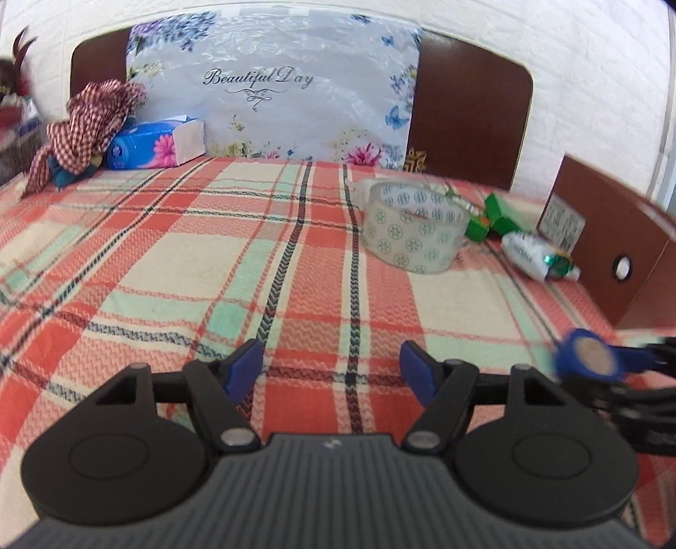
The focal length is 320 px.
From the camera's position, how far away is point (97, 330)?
144mm

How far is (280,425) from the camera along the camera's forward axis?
12.1 centimetres

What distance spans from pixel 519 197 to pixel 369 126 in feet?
0.88

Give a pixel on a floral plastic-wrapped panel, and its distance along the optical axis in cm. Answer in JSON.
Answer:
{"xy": [275, 89], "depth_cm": 40.8}

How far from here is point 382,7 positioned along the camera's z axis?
349 mm

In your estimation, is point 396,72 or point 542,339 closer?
point 542,339

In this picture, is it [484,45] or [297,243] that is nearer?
[297,243]

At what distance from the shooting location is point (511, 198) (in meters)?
0.42

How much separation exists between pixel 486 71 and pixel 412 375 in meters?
0.49

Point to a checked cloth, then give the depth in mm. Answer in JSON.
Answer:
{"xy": [89, 123], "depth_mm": 301}

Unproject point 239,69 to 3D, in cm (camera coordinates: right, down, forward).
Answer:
(-13.5, -30.5, 38.9)

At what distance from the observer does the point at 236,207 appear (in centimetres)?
29.1

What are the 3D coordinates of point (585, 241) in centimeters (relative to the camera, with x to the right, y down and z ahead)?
(26.4, -3.2, 24.4)

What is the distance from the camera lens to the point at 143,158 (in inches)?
14.59

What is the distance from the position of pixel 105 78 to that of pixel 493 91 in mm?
661

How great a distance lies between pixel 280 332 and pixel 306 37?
42.4 centimetres

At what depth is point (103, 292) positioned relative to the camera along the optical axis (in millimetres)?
170

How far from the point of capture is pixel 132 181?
1.091ft

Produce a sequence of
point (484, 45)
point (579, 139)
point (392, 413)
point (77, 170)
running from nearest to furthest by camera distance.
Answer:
1. point (392, 413)
2. point (77, 170)
3. point (484, 45)
4. point (579, 139)
